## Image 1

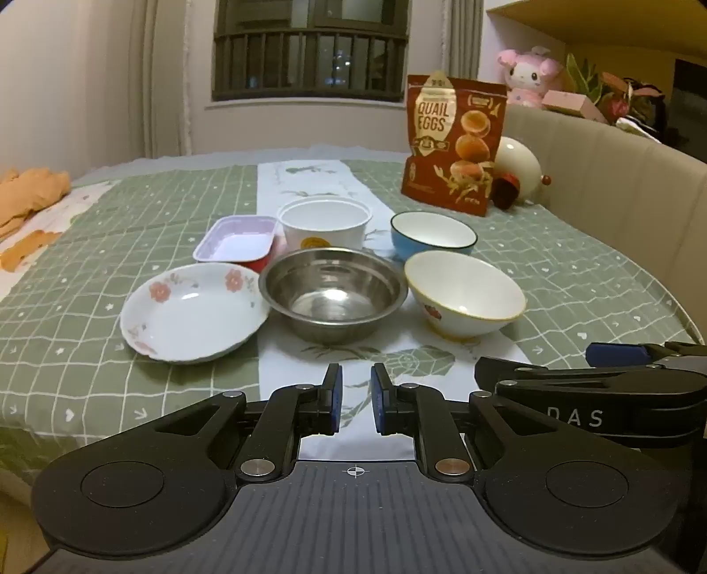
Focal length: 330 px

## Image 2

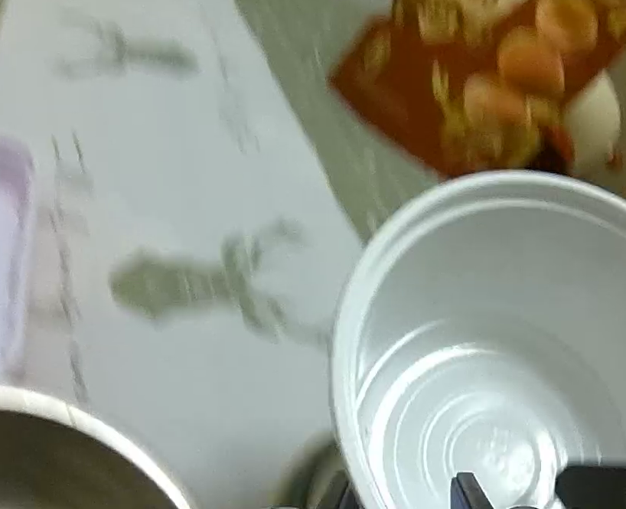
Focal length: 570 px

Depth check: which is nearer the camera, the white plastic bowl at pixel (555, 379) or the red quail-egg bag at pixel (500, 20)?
the white plastic bowl

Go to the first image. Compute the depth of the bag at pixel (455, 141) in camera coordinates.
75.1 centimetres

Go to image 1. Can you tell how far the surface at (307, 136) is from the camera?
218.9 centimetres

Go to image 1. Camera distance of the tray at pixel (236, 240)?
56.1 centimetres

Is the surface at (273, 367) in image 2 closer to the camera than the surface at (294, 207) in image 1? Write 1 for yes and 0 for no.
1

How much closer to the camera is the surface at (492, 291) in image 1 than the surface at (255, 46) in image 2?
24.1 centimetres

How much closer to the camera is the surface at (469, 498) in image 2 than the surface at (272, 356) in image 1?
22.5 centimetres

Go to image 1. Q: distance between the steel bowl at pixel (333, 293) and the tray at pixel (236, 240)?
24.1 centimetres

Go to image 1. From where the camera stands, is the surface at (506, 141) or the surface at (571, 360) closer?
the surface at (571, 360)

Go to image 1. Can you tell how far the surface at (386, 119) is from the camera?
219.8 centimetres

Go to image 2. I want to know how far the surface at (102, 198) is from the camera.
37.0 centimetres

